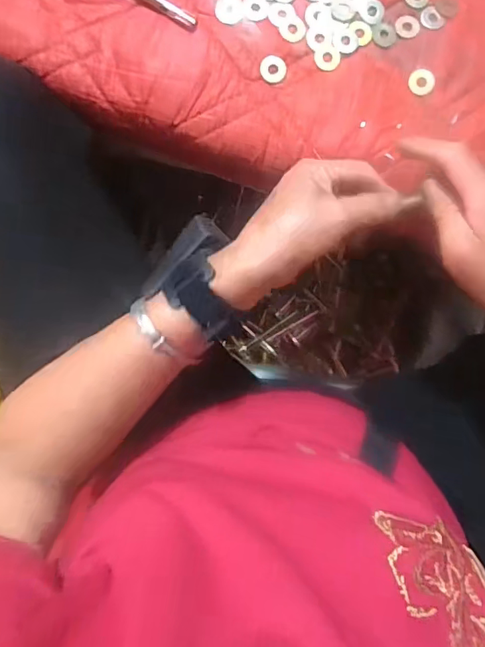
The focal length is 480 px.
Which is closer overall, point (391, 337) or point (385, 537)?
point (385, 537)

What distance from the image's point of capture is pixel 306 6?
375 mm

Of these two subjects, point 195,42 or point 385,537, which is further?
point 195,42

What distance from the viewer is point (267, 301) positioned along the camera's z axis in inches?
28.16

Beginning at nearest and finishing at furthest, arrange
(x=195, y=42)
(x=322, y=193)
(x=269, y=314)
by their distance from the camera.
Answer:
(x=322, y=193)
(x=195, y=42)
(x=269, y=314)

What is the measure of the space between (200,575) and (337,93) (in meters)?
0.350

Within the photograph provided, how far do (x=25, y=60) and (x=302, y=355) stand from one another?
0.513 meters

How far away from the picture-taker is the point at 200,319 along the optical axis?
0.312m

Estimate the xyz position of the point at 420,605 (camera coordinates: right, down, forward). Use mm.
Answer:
(88, 133, 248)

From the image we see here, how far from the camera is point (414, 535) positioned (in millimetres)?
286

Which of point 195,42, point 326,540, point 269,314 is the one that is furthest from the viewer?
point 269,314

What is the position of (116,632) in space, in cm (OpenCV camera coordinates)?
(-4.8, 12.0, 22.2)

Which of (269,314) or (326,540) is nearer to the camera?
(326,540)

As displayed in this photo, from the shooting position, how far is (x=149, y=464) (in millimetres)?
314

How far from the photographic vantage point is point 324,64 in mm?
379

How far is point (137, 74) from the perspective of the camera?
1.240 ft

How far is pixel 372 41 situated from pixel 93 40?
0.767ft

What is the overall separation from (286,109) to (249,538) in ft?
1.026

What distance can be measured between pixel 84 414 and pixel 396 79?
0.350 meters

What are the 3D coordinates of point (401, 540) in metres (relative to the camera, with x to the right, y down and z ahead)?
(0.091, 0.117, 0.281)

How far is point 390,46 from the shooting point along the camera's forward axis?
0.378 meters

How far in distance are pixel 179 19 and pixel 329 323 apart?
1.527 feet

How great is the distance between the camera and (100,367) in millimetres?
314
